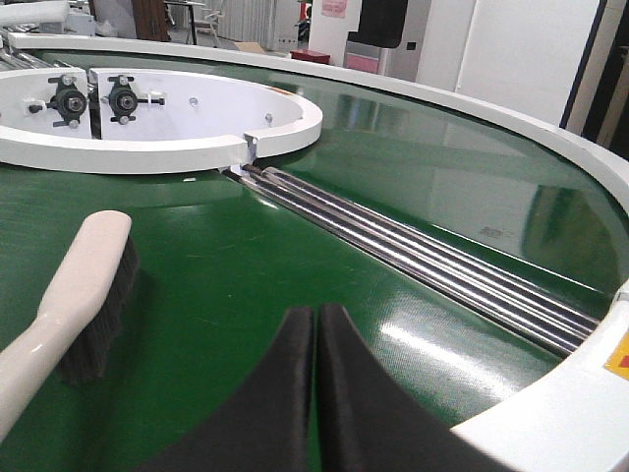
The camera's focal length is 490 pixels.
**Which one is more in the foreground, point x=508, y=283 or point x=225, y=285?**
point x=225, y=285

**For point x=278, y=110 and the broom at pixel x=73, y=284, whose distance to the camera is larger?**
point x=278, y=110

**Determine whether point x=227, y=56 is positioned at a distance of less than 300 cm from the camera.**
yes

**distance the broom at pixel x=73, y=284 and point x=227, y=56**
about 146.3 cm

